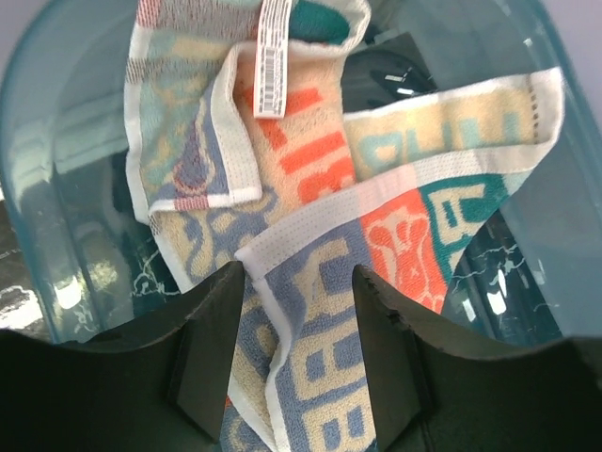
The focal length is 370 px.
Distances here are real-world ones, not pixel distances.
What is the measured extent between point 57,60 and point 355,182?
146 millimetres

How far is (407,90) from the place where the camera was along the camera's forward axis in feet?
0.714

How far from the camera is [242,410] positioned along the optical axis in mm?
167

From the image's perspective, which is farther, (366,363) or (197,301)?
(366,363)

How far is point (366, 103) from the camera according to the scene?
8.38 inches

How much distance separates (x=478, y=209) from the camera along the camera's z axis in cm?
21.7

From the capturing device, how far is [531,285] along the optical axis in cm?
26.0

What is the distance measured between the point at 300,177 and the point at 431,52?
0.119m

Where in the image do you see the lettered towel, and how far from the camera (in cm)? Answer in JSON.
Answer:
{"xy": [310, 245], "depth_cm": 16.7}

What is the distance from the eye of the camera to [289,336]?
16.4 centimetres

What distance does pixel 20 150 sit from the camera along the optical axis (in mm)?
171

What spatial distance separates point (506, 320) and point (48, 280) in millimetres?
280

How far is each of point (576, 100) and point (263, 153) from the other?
16.5 cm

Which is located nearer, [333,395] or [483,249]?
[333,395]

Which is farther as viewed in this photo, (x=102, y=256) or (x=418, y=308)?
(x=102, y=256)

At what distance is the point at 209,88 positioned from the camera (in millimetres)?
175

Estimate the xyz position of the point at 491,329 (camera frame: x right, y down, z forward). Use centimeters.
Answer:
(12.9, 6.8, 24.8)

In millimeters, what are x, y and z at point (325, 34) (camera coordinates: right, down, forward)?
(11, -94, 176)
